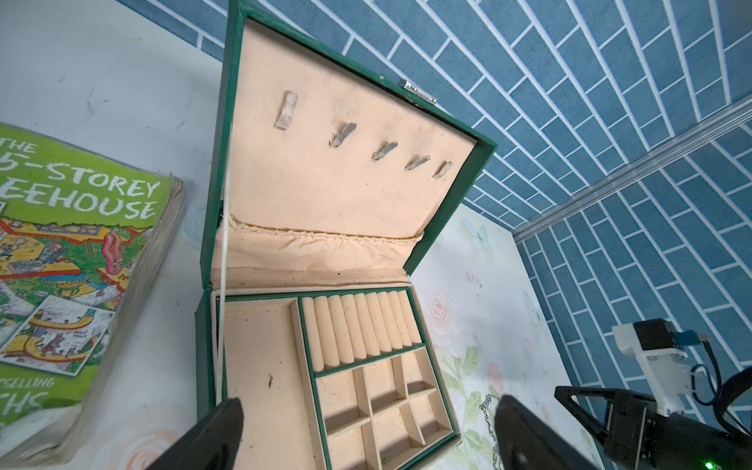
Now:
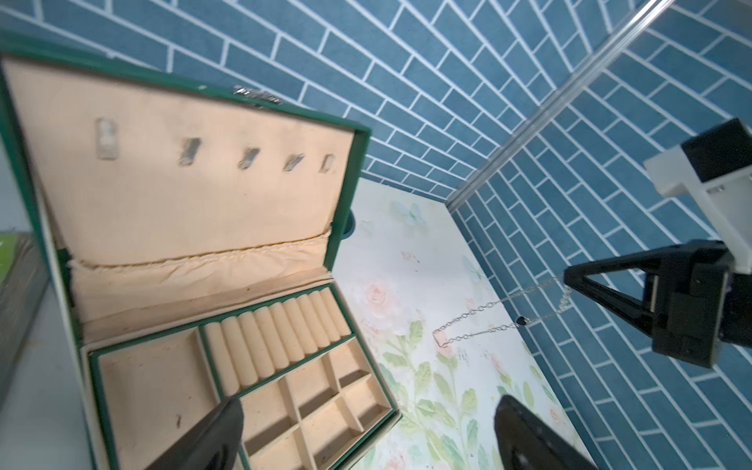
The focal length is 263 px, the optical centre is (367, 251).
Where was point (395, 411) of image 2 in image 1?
[456, 435]
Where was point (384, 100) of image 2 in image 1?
[483, 116]
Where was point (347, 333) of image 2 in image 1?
[418, 341]
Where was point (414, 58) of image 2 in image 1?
[526, 79]
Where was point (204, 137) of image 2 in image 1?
[357, 123]
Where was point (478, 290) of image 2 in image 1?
[535, 331]
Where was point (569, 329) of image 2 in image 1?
hidden
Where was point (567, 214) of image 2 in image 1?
[659, 276]
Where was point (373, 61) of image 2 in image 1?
[483, 76]
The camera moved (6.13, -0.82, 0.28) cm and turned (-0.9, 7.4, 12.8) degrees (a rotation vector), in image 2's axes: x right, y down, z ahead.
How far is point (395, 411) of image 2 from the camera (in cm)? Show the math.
Same point in image 1: (456, 435)
Lens distortion: small, but non-square pixels can throw off triangulation
Depth: about 28.2 cm
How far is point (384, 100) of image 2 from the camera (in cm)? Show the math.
Same point in image 1: (483, 116)
Lens distortion: small, but non-square pixels can throw off triangulation
Depth: about 54.0 cm
